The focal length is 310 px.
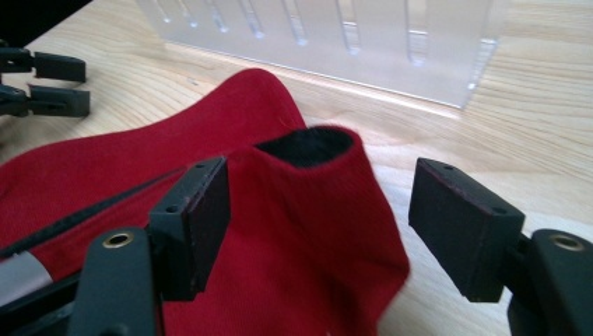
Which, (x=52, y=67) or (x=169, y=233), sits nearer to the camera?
(x=169, y=233)

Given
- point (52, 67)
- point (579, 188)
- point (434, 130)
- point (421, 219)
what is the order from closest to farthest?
point (421, 219) < point (579, 188) < point (434, 130) < point (52, 67)

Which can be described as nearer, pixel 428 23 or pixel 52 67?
pixel 428 23

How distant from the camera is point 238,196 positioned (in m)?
0.164

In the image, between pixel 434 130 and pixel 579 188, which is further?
pixel 434 130

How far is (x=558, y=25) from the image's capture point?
192mm

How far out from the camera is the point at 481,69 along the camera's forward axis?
18.7cm

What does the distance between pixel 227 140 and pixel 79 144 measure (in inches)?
4.60

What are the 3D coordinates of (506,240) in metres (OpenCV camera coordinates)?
(0.048, 0.017, 0.069)

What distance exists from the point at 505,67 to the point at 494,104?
0.032 meters

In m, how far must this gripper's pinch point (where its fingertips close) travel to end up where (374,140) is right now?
0.079

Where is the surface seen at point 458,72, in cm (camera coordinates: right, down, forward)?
(8.4, -5.0, 15.7)

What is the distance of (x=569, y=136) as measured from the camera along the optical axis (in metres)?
0.150

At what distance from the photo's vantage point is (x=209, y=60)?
0.274m

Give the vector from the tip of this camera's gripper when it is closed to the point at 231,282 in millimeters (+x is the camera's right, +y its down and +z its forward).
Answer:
(-37, 44, 22)

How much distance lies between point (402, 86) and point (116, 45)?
12.71 inches

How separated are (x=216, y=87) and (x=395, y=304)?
0.670 feet

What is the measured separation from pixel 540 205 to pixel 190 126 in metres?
0.209

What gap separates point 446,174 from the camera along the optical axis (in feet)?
0.289

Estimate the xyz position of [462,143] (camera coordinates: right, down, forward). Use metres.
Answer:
(0.090, -0.013, 0.163)

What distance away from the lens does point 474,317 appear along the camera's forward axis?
4.70 inches

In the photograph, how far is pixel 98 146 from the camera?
0.223 m

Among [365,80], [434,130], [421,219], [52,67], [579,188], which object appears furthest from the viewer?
[52,67]

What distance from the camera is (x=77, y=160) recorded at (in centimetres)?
21.7

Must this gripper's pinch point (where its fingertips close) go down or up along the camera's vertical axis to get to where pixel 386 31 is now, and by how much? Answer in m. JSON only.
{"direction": "up", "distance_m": 0.079}

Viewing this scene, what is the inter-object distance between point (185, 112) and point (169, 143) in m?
0.029

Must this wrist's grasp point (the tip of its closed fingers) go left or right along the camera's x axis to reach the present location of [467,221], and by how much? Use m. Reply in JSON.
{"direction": "right", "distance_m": 0.034}
